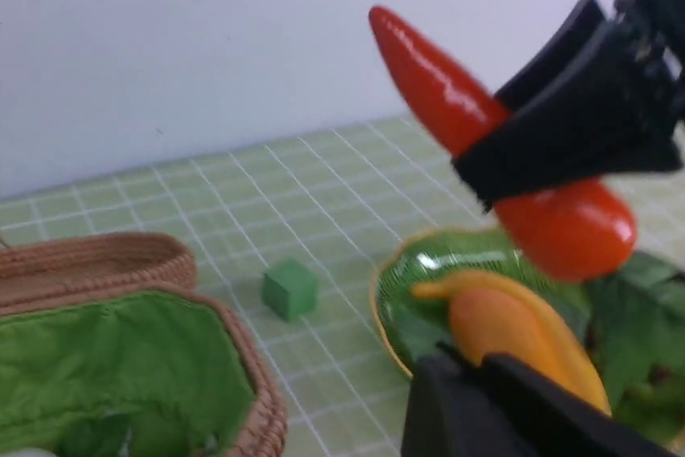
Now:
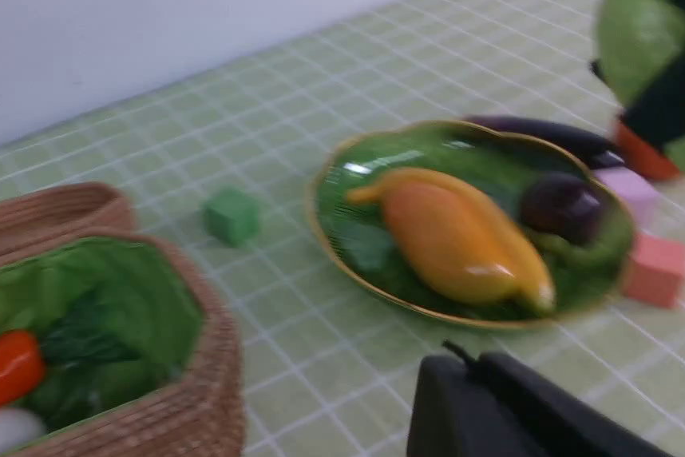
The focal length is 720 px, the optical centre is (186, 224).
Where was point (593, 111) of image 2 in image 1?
[676, 242]
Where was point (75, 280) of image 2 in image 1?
[128, 331]
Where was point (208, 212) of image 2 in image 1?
[267, 281]
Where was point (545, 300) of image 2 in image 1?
hidden
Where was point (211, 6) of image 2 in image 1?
[300, 78]
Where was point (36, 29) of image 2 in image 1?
[127, 77]
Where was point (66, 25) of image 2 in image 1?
[156, 78]
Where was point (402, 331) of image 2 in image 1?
hidden
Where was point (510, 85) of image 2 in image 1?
hidden
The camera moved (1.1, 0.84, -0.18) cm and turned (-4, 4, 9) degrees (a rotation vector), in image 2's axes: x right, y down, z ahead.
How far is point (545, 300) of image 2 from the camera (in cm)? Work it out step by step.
In image 1: hidden, so can't triangulate
Estimated depth: about 50.1 cm
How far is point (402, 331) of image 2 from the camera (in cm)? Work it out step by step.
In image 1: hidden, so can't triangulate
Estimated depth: about 52.9 cm
